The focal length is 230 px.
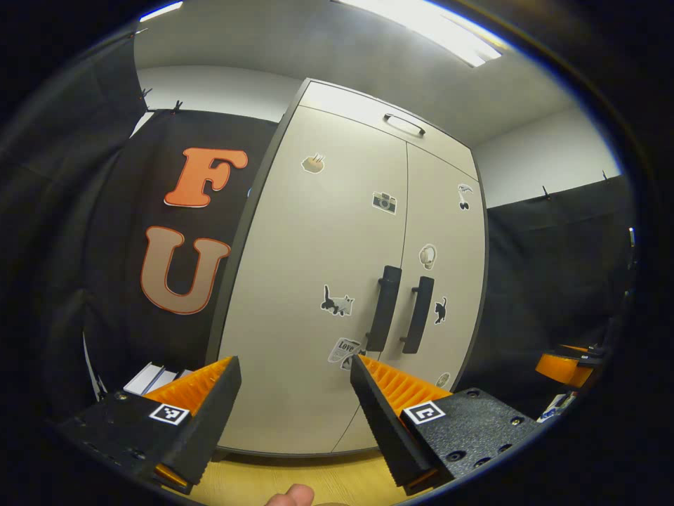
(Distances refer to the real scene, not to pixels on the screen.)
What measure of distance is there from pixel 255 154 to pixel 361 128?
53.9cm

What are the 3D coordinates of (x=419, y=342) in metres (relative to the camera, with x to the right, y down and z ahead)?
(0.149, 0.172, 0.344)

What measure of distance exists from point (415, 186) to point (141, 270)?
0.876 m

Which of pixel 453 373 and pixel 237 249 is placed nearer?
pixel 237 249

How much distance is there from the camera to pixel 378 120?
44.5cm

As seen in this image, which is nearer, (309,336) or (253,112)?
(309,336)

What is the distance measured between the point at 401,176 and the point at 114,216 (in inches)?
36.44

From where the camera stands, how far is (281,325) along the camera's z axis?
0.313 meters

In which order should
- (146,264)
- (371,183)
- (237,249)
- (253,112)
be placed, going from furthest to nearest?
(253,112) > (146,264) > (371,183) > (237,249)

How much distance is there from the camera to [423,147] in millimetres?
467

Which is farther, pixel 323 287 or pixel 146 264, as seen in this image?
pixel 146 264

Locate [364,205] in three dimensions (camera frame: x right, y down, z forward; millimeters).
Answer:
(50, -93, 381)

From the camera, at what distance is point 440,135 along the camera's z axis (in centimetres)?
49.9

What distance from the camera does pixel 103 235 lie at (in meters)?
0.462

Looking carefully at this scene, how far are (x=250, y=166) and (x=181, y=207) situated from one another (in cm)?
32.2

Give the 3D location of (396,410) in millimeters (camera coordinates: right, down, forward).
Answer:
(33, 83, 80)

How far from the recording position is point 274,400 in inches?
11.51

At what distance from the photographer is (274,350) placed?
30.4 cm

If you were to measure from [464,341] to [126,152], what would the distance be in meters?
1.322

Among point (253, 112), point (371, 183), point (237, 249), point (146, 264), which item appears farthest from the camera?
point (253, 112)

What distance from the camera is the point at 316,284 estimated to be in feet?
1.105

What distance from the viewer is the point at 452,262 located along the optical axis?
16.76 inches

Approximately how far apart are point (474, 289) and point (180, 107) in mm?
1401
